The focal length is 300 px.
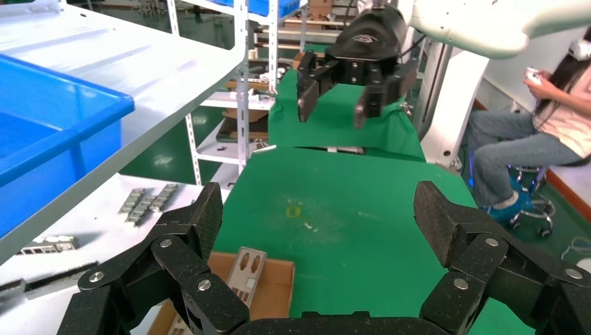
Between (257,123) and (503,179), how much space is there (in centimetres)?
135.3

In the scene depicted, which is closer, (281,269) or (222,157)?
(281,269)

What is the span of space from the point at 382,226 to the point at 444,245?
0.561m

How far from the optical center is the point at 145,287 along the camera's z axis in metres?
0.097

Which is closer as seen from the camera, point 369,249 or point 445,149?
point 369,249

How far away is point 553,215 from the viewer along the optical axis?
1.897 metres

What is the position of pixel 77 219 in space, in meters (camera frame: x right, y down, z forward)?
(-0.567, 0.125, 0.780)

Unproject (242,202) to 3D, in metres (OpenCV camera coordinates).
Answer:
(-0.123, 0.073, 0.702)

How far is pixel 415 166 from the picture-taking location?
2.864ft

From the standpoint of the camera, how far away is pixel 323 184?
776mm

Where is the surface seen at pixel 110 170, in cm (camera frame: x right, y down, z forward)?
(-20.5, -0.1, 33.3)

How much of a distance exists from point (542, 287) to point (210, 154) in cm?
175.3

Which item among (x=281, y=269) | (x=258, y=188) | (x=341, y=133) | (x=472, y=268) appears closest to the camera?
(x=472, y=268)

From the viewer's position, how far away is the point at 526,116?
1707mm

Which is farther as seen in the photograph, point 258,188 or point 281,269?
point 258,188

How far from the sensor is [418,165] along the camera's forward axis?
87.9 centimetres

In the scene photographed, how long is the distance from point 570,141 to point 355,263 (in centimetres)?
155.8

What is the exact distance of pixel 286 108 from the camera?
1366 mm

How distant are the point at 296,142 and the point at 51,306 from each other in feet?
3.455

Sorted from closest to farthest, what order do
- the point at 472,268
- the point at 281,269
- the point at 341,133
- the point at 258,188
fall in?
the point at 472,268, the point at 281,269, the point at 258,188, the point at 341,133

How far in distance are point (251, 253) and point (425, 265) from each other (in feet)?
1.095

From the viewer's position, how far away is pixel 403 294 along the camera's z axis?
1.718 ft

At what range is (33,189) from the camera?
26.4 cm
